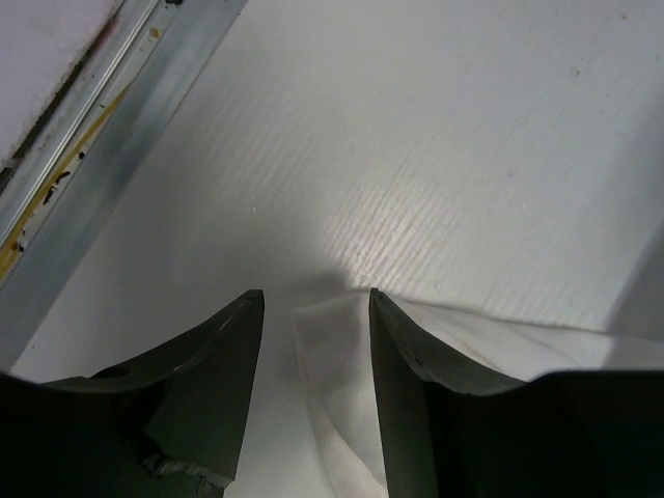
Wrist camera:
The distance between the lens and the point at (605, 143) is 187 mm.
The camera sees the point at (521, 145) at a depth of 181 mm.
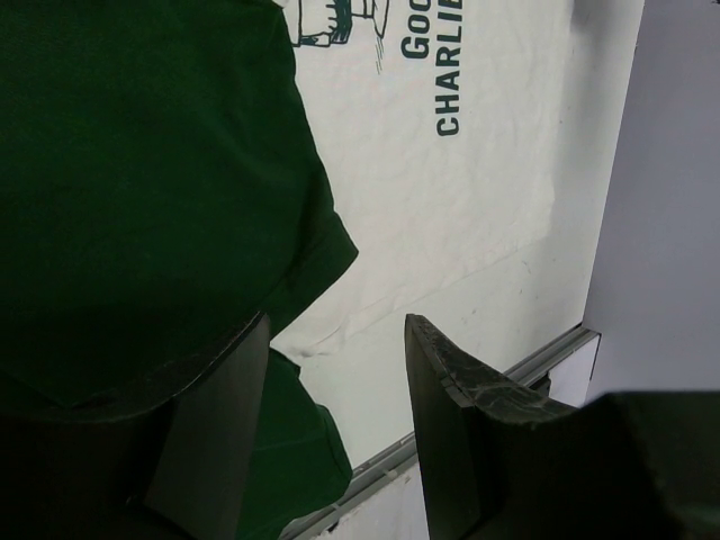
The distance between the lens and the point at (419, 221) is 358 mm.
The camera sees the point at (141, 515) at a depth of 67 mm.
